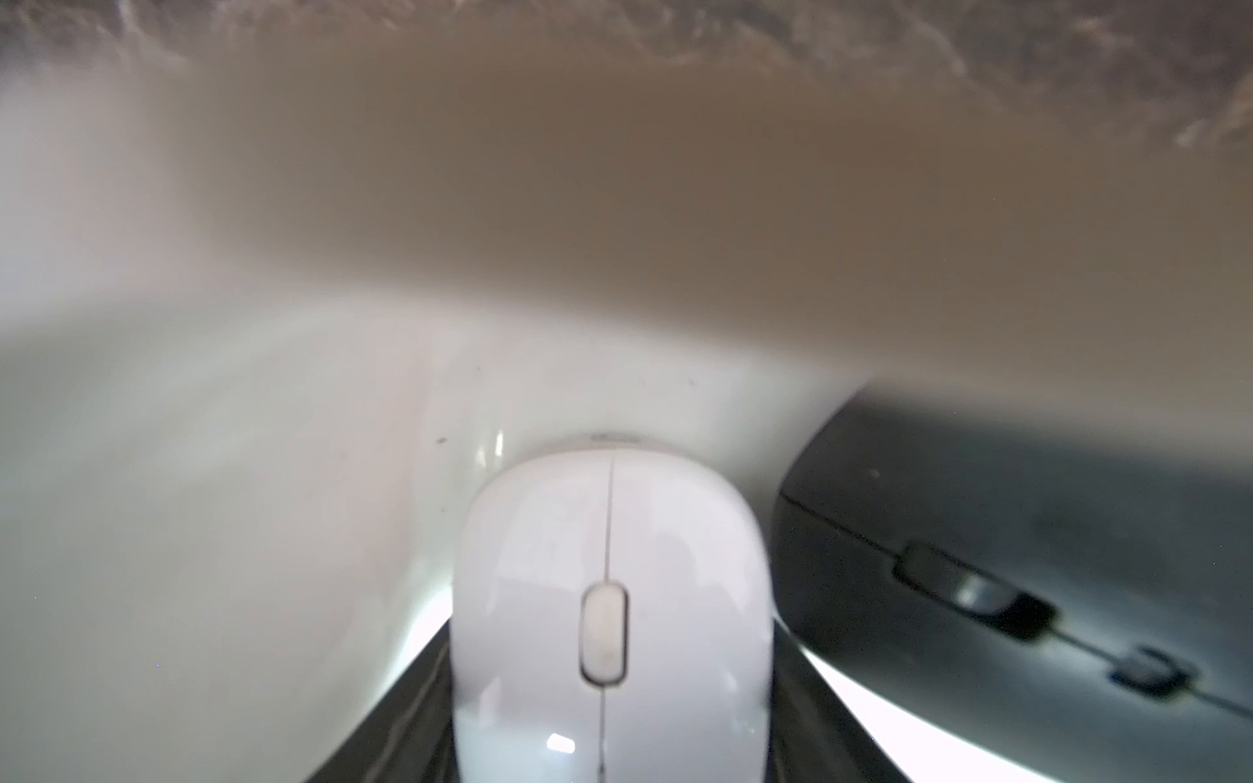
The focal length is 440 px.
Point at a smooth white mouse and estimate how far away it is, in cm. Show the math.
Position in the image: (615, 605)
Edges: (453, 615), (772, 615)
Span in the image = 772 - 453 = 319 px
True span ≈ 5.3 cm
Distance = focal length × true span / span in the image = 440 × 5.3 / 319 = 7.3 cm
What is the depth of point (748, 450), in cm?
8.1
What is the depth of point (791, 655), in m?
0.073
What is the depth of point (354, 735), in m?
0.062
